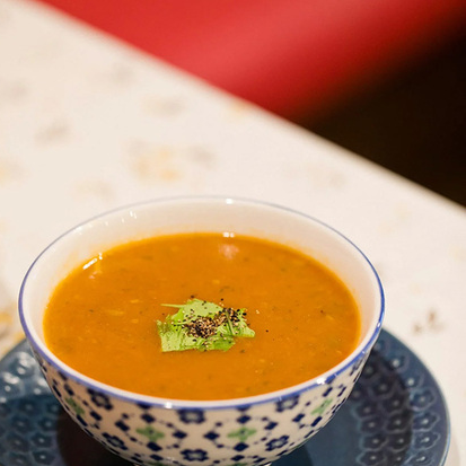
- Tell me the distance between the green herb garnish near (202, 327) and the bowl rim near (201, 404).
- 51 mm
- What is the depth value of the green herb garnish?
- 463 mm
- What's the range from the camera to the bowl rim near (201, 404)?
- 417 mm
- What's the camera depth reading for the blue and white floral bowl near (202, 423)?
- 422 mm
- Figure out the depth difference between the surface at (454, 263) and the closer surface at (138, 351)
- 145 mm
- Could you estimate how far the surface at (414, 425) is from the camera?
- 490 mm
